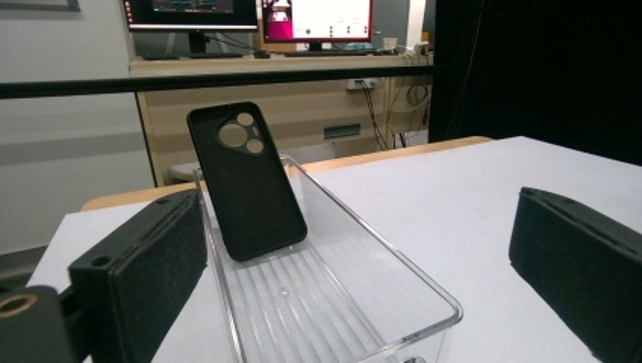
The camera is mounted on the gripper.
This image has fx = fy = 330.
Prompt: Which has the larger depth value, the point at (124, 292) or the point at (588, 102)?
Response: the point at (588, 102)

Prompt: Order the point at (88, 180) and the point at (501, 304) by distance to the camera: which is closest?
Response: the point at (501, 304)

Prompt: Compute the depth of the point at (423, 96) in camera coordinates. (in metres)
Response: 1.776 meters

